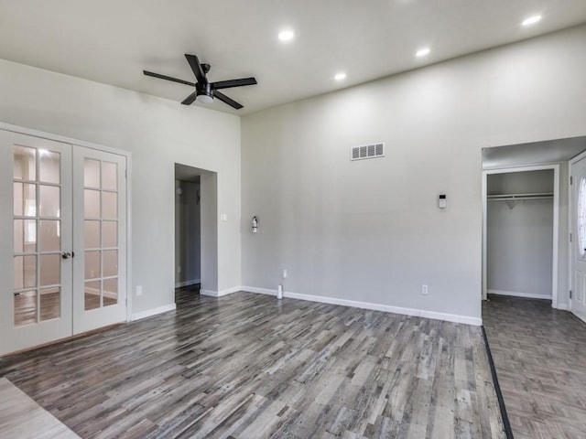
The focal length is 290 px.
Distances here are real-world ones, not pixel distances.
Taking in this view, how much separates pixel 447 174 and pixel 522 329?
88.5 inches

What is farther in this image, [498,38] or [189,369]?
[498,38]

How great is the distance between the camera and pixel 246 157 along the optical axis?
5.94 meters

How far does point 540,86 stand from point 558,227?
2318 mm

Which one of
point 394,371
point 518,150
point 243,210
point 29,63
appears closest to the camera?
point 394,371

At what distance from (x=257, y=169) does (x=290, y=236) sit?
1.55m

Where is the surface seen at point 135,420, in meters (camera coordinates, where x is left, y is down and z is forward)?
(1.10, 1.41, 2.01)

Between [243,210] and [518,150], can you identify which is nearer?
[518,150]

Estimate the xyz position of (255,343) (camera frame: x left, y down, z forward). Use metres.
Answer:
(0.43, 1.44, 3.31)

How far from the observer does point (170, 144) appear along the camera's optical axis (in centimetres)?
468

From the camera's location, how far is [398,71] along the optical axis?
4.32 meters

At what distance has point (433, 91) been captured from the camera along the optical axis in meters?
4.14

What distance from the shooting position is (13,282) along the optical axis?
10.1 feet

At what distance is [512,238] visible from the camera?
18.0 feet

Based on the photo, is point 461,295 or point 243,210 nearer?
point 461,295

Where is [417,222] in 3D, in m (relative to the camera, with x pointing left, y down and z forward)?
(-1.86, 0.05, 4.25)

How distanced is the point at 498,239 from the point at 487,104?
298cm

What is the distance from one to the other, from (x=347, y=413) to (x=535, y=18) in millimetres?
4426

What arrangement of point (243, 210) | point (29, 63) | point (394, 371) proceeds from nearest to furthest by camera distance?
point (394, 371)
point (29, 63)
point (243, 210)

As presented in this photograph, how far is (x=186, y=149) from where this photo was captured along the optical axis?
16.2 ft

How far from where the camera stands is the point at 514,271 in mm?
5484

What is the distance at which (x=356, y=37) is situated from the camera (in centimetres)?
339

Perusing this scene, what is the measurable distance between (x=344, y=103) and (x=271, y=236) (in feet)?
9.02
